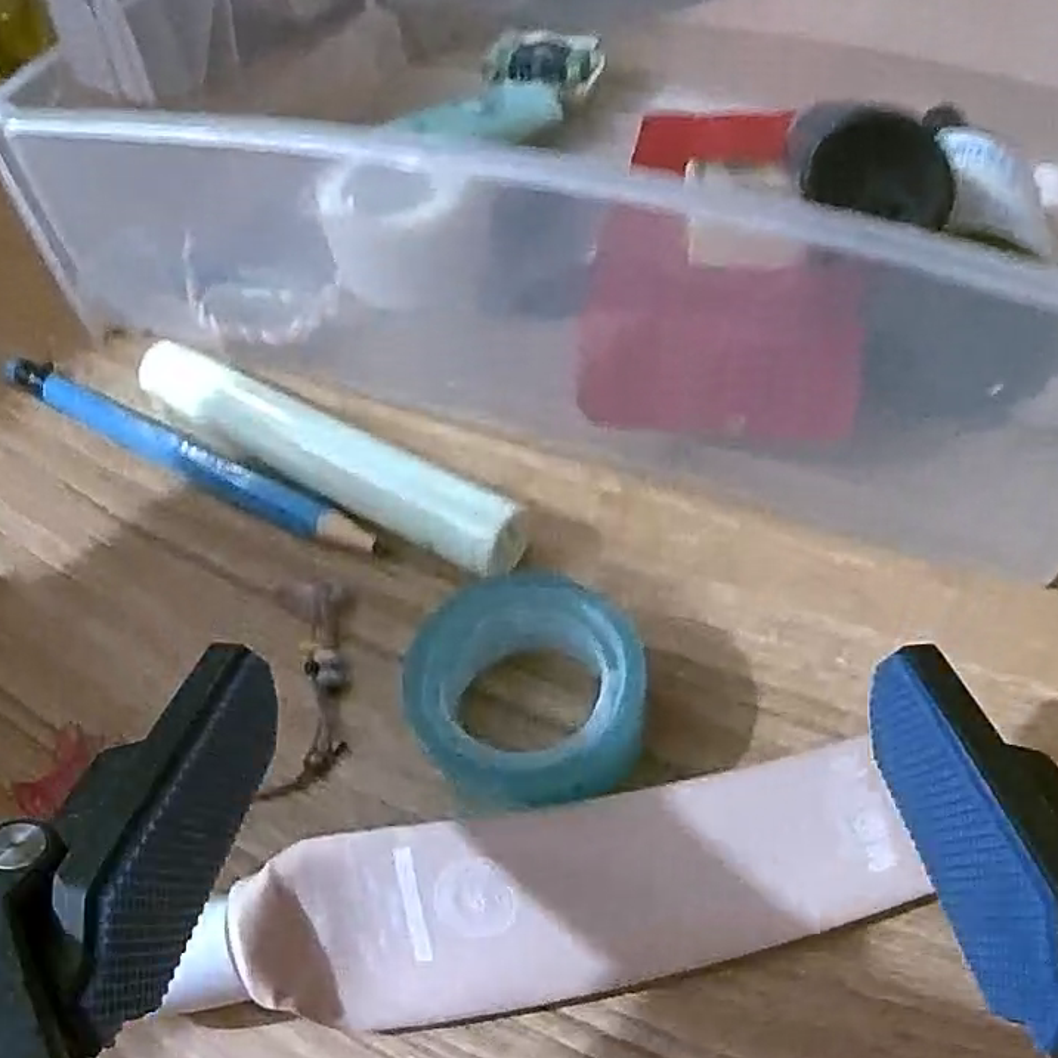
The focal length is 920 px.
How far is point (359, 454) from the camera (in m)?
0.181
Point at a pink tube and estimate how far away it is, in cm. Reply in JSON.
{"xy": [448, 921], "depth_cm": 12.0}
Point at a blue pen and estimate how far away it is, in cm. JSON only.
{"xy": [127, 427], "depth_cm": 20.6}
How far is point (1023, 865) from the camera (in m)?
0.069
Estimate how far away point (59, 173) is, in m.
0.183
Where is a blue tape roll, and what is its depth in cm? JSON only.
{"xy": [513, 615], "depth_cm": 15.3}
